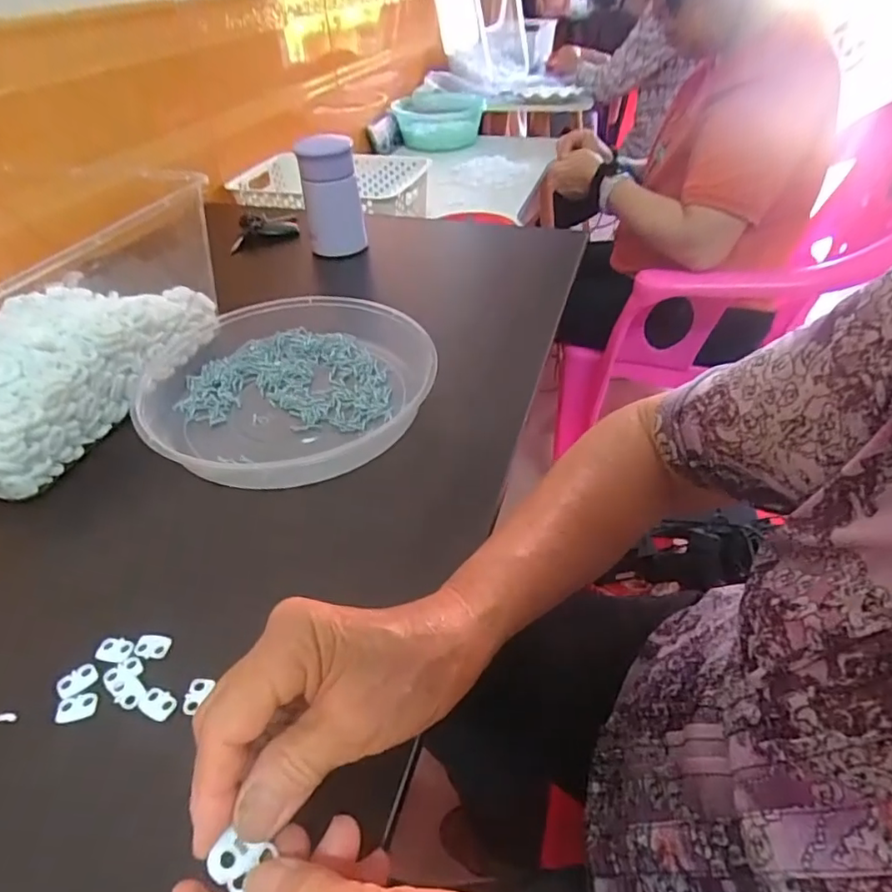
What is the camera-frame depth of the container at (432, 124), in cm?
158.1
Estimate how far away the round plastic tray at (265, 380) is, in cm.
48.0
